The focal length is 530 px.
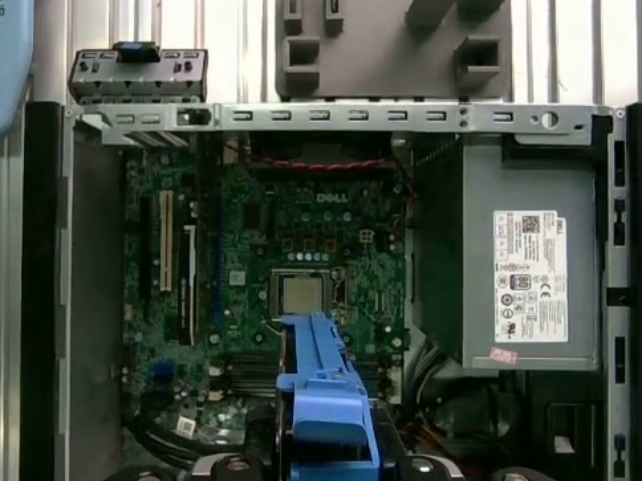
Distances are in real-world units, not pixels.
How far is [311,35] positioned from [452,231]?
0.764 ft

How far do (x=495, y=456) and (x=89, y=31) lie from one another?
20.46 inches

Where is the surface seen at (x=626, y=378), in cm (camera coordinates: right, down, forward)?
(17.2, 7.8, 30.8)

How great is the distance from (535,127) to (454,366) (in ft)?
0.781

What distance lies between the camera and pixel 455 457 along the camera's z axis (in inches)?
17.58

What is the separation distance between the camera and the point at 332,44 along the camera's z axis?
46.0 cm

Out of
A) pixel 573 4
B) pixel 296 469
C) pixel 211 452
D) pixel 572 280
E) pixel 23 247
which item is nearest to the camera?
pixel 296 469

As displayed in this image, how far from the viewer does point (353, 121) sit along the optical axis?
29.6 cm

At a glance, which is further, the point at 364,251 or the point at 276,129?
the point at 364,251

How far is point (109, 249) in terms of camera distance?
1.314 feet

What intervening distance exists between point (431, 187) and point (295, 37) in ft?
0.541

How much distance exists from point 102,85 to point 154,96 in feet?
0.111

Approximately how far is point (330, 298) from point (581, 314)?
0.196 metres

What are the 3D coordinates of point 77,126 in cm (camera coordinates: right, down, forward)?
(-14.7, -6.9, 30.6)

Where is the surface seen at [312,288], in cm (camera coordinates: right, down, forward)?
(-0.8, 4.0, 44.7)

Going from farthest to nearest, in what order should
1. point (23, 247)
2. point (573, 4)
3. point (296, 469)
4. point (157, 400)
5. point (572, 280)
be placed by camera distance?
point (573, 4)
point (157, 400)
point (572, 280)
point (23, 247)
point (296, 469)

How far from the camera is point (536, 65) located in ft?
1.559

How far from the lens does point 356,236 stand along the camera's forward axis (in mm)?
452

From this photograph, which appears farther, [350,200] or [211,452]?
[350,200]

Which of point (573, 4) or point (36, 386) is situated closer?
point (36, 386)

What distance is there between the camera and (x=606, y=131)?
305mm

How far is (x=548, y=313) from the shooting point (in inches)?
12.43

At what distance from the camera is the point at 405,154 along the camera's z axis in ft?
1.498
